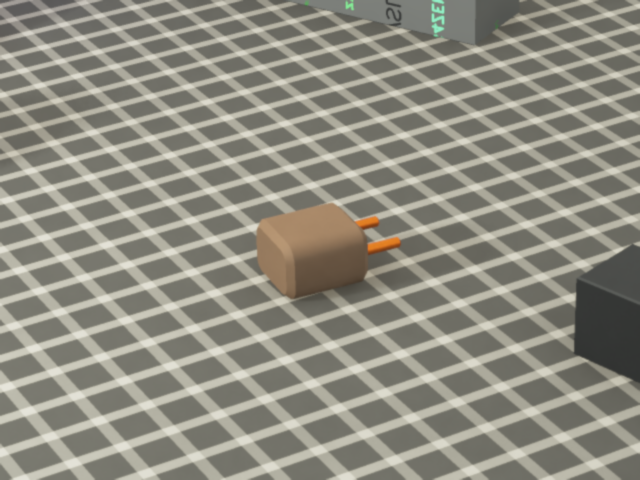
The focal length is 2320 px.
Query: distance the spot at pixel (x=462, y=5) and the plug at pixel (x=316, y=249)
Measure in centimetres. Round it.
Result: 24
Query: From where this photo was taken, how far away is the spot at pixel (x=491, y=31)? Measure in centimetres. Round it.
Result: 111
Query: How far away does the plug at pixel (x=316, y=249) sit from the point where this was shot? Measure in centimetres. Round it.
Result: 89
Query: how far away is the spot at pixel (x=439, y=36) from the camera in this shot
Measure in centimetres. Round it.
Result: 111
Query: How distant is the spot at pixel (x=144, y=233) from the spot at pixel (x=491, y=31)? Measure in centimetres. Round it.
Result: 24
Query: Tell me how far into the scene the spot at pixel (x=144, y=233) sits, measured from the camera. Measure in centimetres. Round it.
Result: 95
